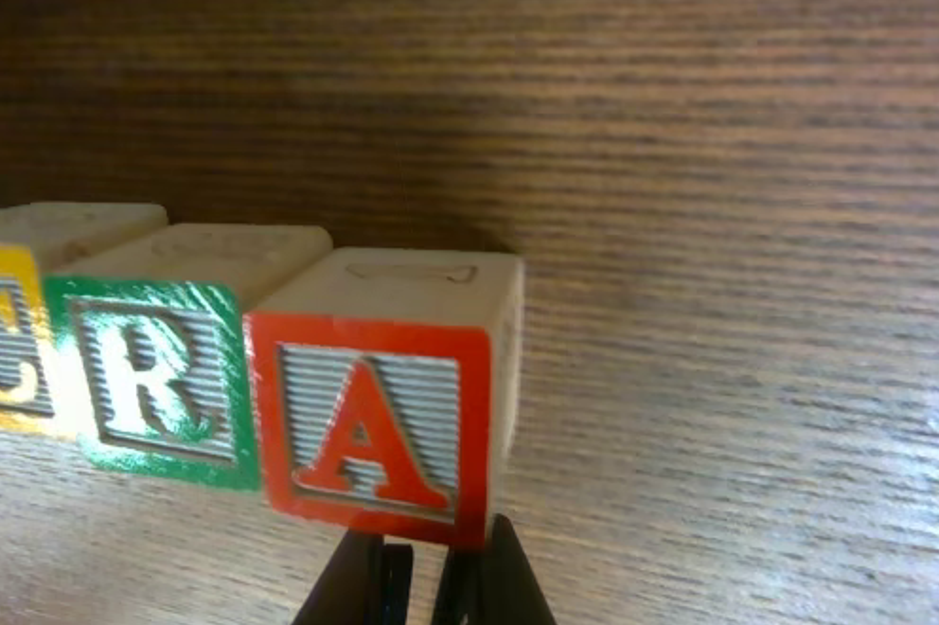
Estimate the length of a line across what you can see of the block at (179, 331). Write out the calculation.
Physical span ≈ 4.0 cm
Edge pixels: (161, 475), (193, 225)
Span in pixels = √((193 - 161)² + (475 - 225)²) = 252 px
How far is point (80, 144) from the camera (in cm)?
10.9
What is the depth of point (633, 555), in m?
0.10
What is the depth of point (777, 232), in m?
0.08
